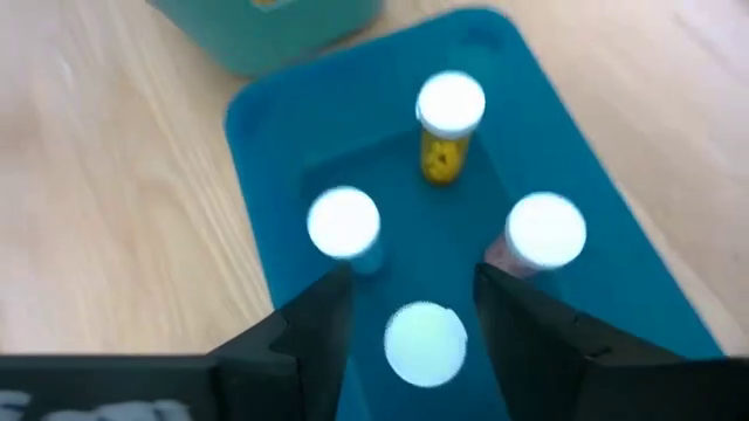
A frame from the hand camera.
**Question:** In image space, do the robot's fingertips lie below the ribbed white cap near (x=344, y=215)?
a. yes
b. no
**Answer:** a

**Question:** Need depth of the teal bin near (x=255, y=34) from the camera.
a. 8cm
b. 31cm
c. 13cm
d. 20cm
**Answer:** d

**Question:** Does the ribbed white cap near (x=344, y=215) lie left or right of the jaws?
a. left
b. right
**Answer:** a

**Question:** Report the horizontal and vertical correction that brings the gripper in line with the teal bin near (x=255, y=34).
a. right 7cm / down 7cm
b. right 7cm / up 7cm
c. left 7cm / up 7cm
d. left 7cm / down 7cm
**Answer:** c

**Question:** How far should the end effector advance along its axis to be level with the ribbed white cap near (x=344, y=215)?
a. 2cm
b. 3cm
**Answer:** b

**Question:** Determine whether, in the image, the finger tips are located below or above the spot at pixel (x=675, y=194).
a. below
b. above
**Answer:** a

